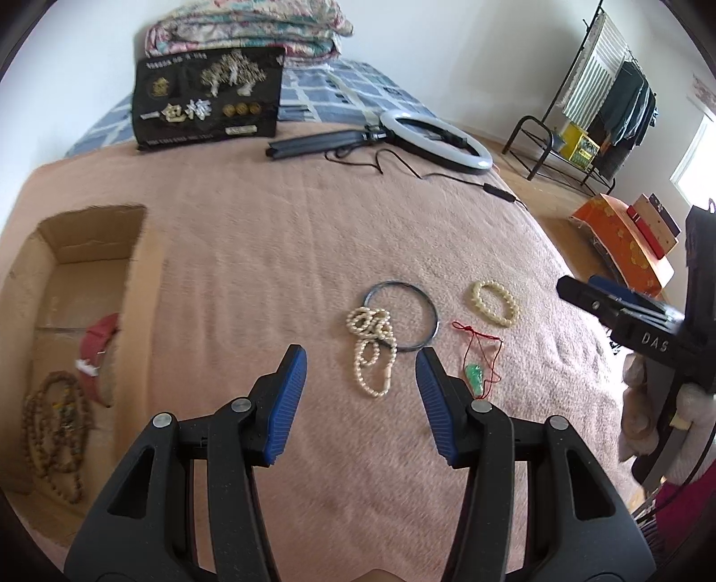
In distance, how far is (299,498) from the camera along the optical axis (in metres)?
0.136

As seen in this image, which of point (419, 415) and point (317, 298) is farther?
point (317, 298)

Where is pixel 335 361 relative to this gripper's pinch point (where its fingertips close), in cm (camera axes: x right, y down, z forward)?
(-1.8, 2.5, 7.1)

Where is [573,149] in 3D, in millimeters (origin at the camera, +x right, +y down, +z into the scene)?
(1586, -981, 1401)

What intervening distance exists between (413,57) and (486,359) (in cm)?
167.6

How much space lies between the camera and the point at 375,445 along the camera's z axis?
170mm

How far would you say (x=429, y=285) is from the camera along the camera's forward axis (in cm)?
26.8

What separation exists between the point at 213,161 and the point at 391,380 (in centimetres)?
34.6

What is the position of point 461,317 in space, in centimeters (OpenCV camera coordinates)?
(9.9, 3.4, 25.5)

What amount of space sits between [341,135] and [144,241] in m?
0.323

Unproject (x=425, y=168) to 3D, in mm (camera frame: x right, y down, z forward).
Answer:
(111, -189, 422)

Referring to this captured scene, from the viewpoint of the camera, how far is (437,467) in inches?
6.57

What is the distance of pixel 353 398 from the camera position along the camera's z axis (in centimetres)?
18.8

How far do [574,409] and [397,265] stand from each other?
269 mm

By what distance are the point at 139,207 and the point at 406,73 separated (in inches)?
65.78

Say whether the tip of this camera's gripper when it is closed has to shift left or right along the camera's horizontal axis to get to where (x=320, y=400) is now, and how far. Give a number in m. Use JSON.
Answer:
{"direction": "left", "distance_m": 0.027}

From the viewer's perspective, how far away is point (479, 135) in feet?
5.674

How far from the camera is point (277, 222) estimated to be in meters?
0.272

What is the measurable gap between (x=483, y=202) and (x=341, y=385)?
36.9 centimetres

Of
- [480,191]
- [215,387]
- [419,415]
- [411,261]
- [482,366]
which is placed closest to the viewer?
[215,387]

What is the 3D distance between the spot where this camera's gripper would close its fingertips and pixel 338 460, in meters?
0.091

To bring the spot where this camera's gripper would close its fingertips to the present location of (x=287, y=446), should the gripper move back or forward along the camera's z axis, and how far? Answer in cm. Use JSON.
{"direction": "forward", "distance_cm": 2.6}

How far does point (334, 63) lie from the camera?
963 mm

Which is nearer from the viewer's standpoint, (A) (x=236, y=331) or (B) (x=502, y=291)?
(A) (x=236, y=331)

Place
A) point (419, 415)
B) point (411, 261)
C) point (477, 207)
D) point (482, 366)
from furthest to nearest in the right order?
point (477, 207) → point (411, 261) → point (482, 366) → point (419, 415)

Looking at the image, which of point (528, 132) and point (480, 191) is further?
point (528, 132)

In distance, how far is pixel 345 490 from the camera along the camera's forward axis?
14.6 centimetres
